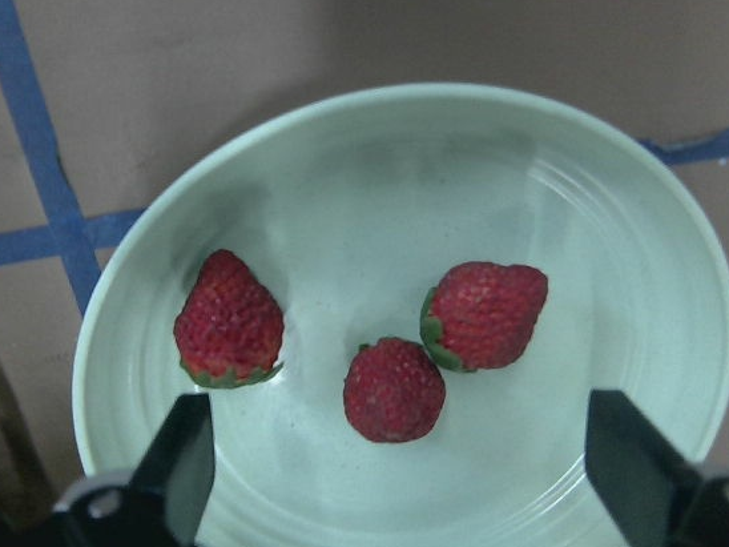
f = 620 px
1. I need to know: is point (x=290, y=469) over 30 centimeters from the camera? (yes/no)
no
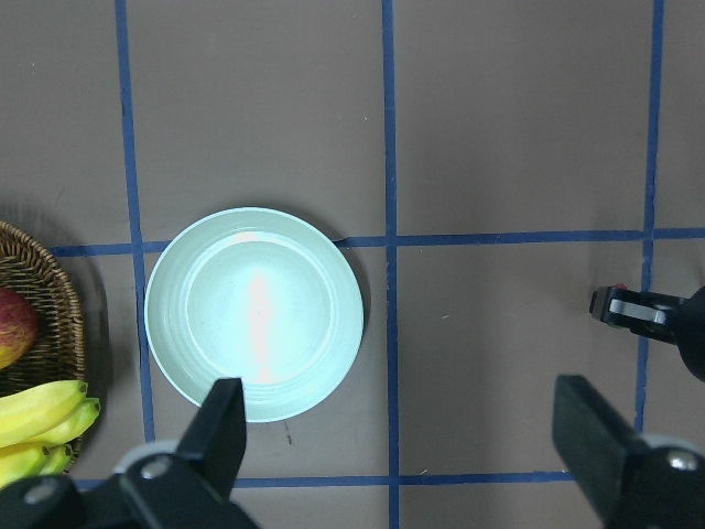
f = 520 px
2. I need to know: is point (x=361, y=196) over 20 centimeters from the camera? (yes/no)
yes
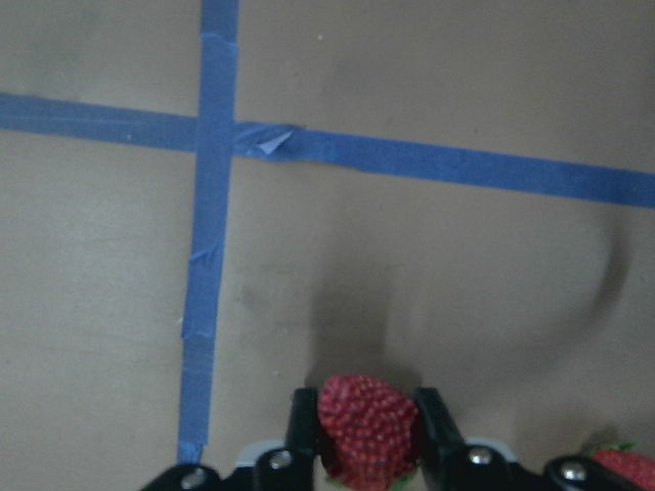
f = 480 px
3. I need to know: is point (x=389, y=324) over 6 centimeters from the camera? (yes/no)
yes
